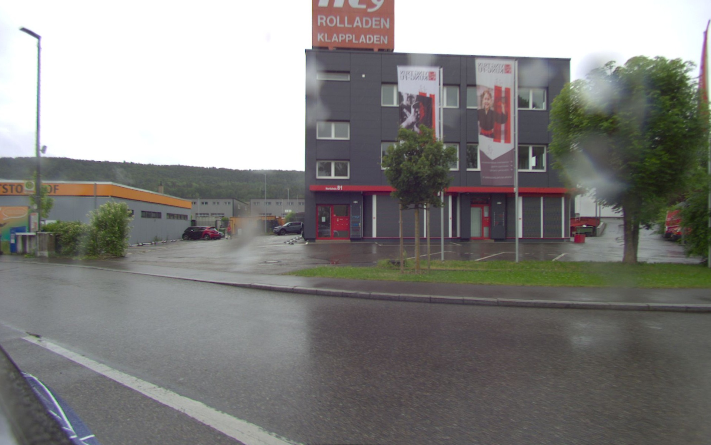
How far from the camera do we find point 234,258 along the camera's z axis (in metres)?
16.9

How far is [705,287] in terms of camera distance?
24.1 ft

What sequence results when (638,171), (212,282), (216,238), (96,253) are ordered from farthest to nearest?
(216,238), (96,253), (638,171), (212,282)

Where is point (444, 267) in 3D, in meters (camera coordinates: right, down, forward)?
(2.99, 1.41, 11.65)

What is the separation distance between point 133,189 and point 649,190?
3362 centimetres

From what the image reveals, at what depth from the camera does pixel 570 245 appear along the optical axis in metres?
22.4

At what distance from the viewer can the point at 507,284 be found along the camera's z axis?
7876 millimetres

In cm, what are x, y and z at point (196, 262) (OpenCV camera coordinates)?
(-641, 168, 1547)

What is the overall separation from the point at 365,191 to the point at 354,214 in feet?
5.73

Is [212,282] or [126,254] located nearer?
[212,282]

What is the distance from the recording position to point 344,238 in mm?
28242

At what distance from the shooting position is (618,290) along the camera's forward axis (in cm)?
726

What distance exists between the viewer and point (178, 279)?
395 inches

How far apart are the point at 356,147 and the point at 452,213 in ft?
24.5

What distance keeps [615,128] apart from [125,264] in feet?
56.4

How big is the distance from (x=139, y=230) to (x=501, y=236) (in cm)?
2960

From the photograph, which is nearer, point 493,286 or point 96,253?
point 493,286

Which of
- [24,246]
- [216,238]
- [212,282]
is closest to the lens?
[212,282]

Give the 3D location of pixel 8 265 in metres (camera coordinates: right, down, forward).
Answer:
(-14.07, 1.78, 15.21)

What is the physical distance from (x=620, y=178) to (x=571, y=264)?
290cm

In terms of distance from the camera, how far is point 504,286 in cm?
752

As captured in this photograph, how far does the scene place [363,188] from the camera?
23.1 m

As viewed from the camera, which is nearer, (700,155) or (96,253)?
(700,155)
